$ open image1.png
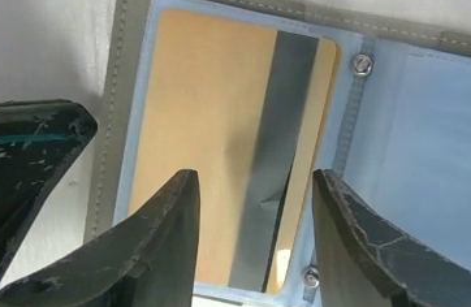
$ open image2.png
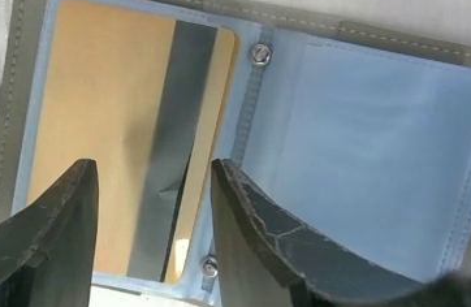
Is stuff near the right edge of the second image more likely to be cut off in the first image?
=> Yes
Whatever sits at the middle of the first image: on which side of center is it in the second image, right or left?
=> Left
